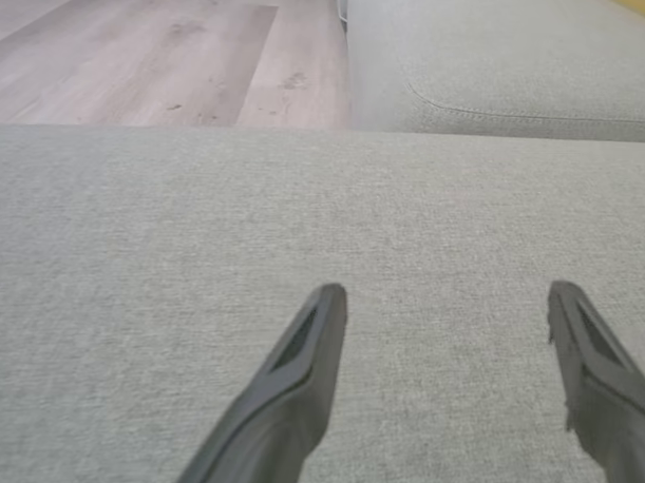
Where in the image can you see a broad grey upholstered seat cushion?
(444, 204)
